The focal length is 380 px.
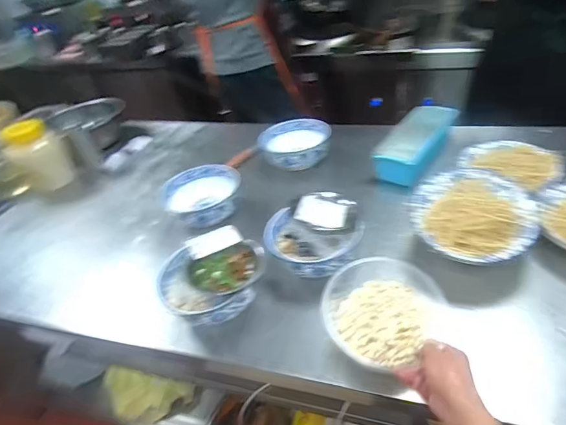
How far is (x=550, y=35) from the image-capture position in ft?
4.315

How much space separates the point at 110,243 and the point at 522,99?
160.0 cm

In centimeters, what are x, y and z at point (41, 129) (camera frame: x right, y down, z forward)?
(-66.0, -22.9, 111.0)

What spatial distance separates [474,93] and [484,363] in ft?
4.782

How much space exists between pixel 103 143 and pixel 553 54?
162.1cm

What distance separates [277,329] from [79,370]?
0.897 metres

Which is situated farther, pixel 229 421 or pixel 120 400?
pixel 120 400

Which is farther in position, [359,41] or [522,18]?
[359,41]

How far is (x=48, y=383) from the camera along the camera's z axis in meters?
1.344

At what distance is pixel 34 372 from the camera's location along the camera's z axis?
1337 mm

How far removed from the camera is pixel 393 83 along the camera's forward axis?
168.4 centimetres

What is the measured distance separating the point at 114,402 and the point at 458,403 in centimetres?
109.7

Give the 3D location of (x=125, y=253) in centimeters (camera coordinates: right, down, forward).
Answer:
(-42.8, 11.3, 108.6)

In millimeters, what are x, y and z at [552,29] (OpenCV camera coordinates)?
(1001, -680, 1304)

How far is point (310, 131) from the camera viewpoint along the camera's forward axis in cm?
98.3

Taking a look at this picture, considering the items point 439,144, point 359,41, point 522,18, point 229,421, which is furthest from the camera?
point 359,41

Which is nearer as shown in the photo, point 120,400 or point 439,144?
point 439,144

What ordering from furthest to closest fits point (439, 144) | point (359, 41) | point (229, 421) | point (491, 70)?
point (359, 41) > point (491, 70) > point (229, 421) > point (439, 144)

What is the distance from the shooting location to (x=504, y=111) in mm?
1533

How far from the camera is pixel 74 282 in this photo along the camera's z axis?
1004mm

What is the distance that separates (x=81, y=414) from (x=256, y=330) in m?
0.885

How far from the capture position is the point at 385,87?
1.703 m

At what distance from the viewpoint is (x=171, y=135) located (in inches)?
50.30
